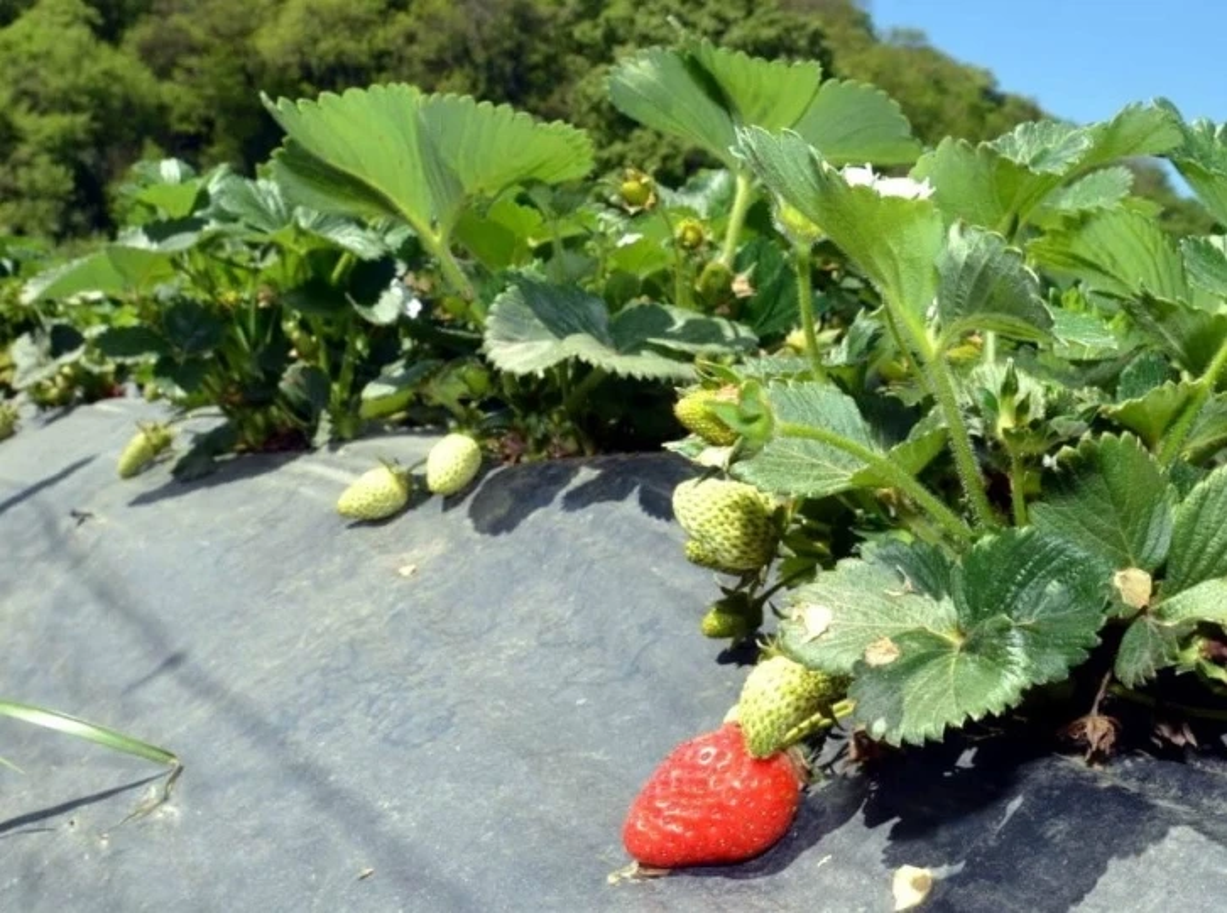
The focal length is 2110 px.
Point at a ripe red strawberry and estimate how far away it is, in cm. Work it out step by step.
Location: (712, 803)
Opposite edges: (622, 839), (798, 771)
Apparent size = √((798 − 622)² + (839 − 771)²) = 189 px
True size ≈ 4.3 cm
Distance = focal length × true size / apparent size = 2110 × 4.3 / 189 = 48.0 cm
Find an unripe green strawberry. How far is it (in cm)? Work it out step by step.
Location: (725, 523)
Opposite edges: (676, 487), (771, 557)
Apparent size = √((771 − 676)² + (557 − 487)²) = 118 px
True size ≈ 2.9 cm
Distance = focal length × true size / apparent size = 2110 × 2.9 / 118 = 51.9 cm
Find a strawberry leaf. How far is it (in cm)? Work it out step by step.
Location: (416, 154)
Opposite edges: (278, 151), (588, 154)
Apparent size = √((588 − 278)² + (154 − 151)²) = 310 px
True size ≈ 10.7 cm
Distance = focal length × true size / apparent size = 2110 × 10.7 / 310 = 72.8 cm
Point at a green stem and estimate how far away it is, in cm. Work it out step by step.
Location: (888, 474)
Opposite edges: (783, 421), (972, 535)
Apparent size = √((972 − 783)² + (535 − 421)²) = 221 px
True size ≈ 4.9 cm
Distance = focal length × true size / apparent size = 2110 × 4.9 / 221 = 46.8 cm
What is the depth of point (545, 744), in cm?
57.6
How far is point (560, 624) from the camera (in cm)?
64.3
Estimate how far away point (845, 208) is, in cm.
43.6
